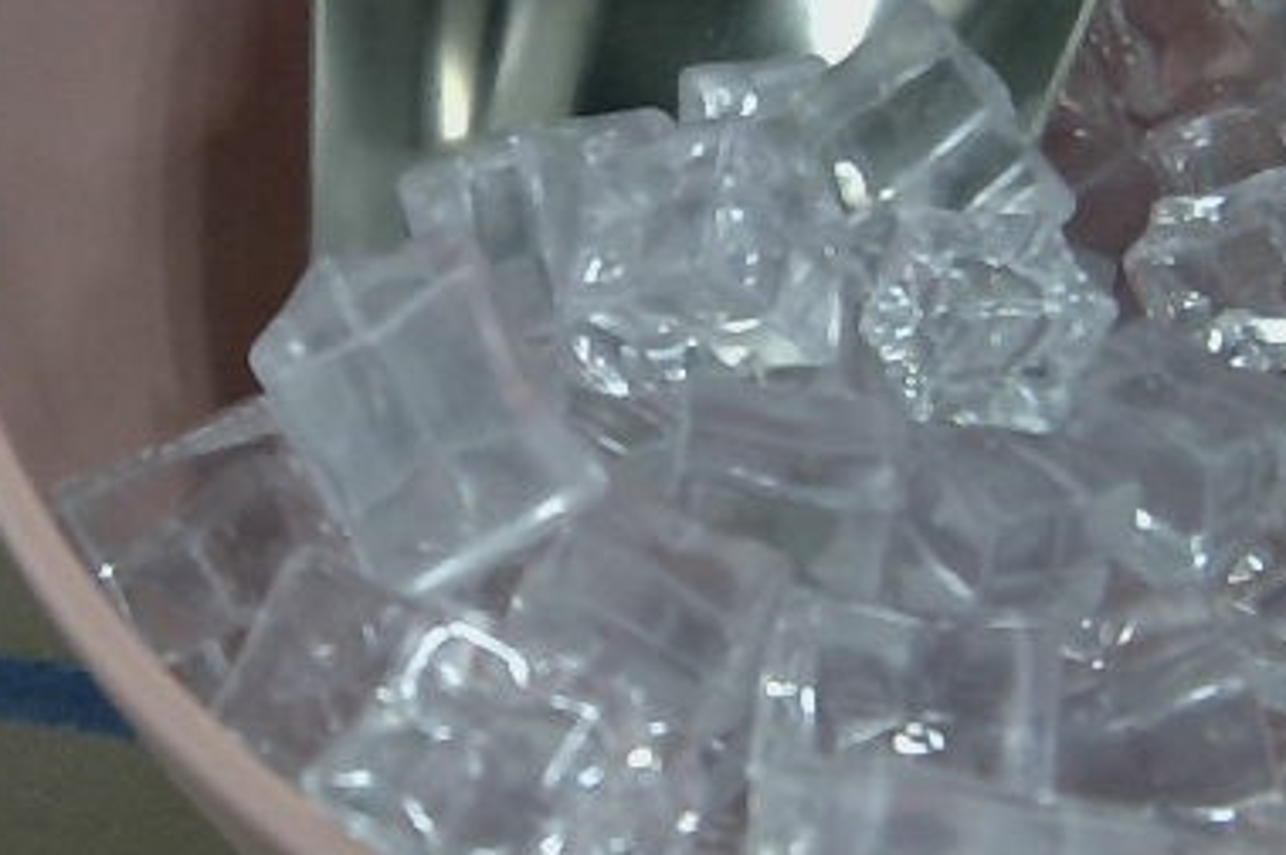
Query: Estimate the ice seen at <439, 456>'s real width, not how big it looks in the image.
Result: approx. 2.1 centimeters
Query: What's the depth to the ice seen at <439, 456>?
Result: approx. 14.4 centimeters
